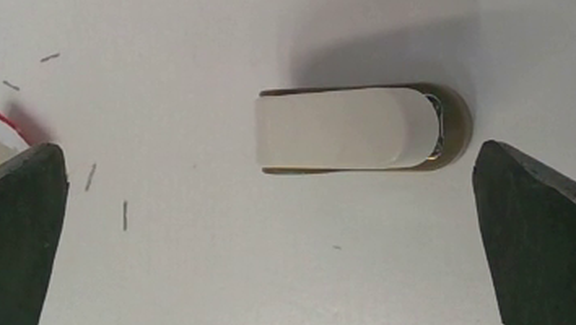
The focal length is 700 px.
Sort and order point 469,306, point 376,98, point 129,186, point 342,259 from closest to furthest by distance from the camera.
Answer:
point 376,98
point 469,306
point 342,259
point 129,186

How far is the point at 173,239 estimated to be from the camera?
0.279 m

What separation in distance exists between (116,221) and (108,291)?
0.099 ft

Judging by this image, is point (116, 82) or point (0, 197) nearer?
point (0, 197)

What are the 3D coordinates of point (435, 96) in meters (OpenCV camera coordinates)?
(0.044, -0.020, 0.209)

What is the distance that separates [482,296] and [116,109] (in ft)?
0.532

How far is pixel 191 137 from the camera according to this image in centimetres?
27.1

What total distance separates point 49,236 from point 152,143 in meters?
0.146

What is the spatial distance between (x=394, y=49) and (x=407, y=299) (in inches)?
3.15

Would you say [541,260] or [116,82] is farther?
[116,82]

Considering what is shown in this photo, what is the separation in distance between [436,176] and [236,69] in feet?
0.277

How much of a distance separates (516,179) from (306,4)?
0.133 meters

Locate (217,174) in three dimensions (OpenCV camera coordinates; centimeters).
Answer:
(-2.7, 0.4, 26.6)

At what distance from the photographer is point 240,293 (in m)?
0.264

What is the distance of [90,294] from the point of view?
1.003ft

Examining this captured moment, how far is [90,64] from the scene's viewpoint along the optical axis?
29.7cm

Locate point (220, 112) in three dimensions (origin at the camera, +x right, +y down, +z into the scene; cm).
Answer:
(-2.6, -1.9, 26.2)

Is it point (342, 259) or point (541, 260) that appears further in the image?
point (342, 259)

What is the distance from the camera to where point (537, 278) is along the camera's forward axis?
118 mm

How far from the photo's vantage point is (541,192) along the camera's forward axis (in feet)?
0.375

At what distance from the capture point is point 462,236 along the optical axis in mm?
218

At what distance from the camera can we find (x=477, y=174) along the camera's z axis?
150 millimetres

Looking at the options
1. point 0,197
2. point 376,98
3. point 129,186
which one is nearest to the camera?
point 0,197
